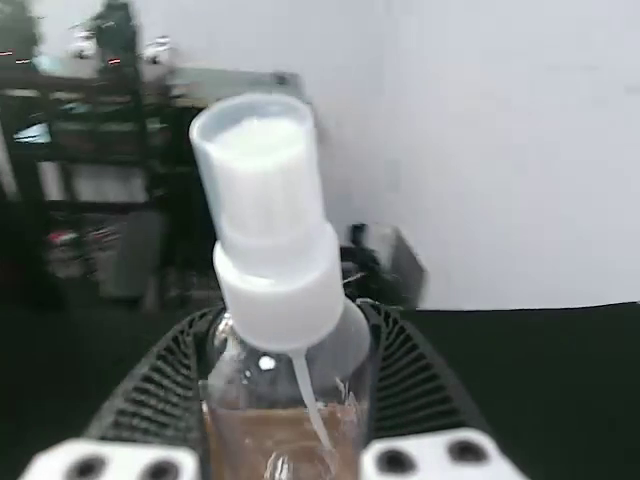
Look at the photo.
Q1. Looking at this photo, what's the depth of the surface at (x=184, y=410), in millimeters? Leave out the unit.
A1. 89

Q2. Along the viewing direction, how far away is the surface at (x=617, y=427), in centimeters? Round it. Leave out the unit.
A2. 36

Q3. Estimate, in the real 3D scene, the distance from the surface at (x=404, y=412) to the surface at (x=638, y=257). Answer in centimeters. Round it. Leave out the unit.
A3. 54

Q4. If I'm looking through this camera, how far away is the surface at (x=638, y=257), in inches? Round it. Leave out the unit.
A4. 20

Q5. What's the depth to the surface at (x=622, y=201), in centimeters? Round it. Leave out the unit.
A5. 51

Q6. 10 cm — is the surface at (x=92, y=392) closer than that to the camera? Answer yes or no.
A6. No.

